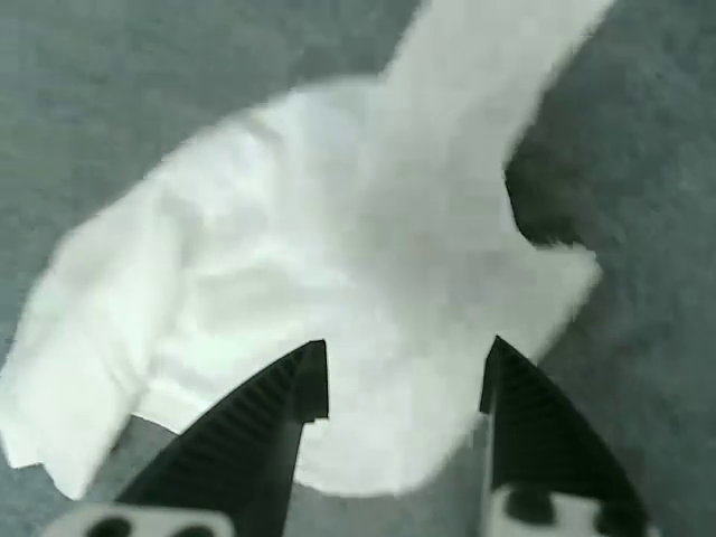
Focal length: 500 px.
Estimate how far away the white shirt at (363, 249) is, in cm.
26.9
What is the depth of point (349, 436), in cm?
25.0
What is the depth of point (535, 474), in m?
0.082
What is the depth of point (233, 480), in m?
0.086
